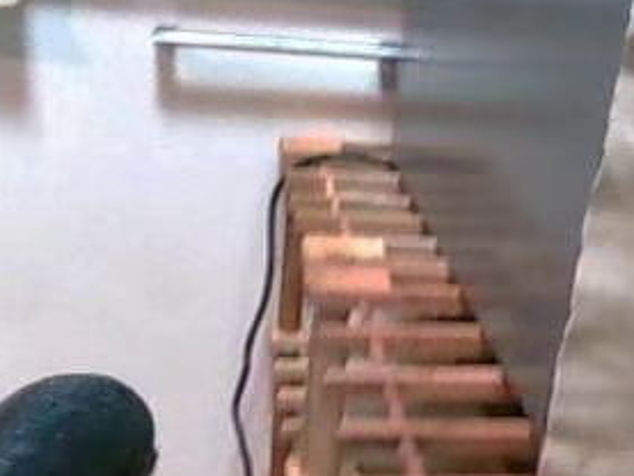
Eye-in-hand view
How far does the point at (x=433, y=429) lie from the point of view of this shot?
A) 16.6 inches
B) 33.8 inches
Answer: A)
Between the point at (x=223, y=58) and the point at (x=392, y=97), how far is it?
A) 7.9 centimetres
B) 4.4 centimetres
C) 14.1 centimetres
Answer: C)
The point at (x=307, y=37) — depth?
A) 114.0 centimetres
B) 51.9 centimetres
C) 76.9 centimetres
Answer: C)
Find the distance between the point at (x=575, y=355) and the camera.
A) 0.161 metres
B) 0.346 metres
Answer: B)
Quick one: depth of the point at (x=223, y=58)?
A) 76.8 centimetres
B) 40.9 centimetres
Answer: A)
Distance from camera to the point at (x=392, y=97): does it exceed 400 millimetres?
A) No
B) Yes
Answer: B)
